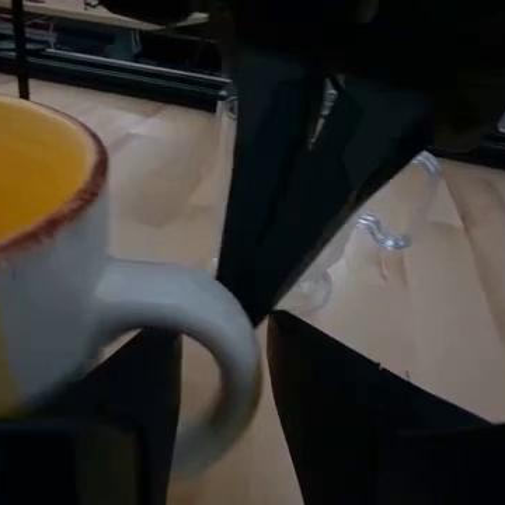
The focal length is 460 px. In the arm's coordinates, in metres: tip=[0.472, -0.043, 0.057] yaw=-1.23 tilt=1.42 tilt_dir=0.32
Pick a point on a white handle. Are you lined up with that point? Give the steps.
White handle: pixel (167, 296)
Spot straight below the gripper: (233, 337)
Gap right in the image ~ -0.018 m
Gap up in the image ~ -0.017 m, after correcting for the viewing angle (in raw pixels, the point is above the landing spot)
Image right, in the arm's axes = (cos(yaw), sin(yaw)) = (cos(-1.23), sin(-1.23)) = (0.334, -0.942)
Image up, in the arm's axes = (-sin(yaw), cos(yaw)) = (0.942, 0.334)
Move = gap right * image right + gap up * image up = -0.018 * (0.334, -0.942) + (-0.017) * (0.942, 0.334) = (-0.022, 0.011) m
Goal = tip + move = (0.472, -0.043) + (-0.022, 0.011) = (0.450, -0.032) m
Distance to move = sqrt((-0.022)**2 + 0.011**2) = 0.025 m
Lined up (within 0.02 m)? 0.025 >= 0.02, so no
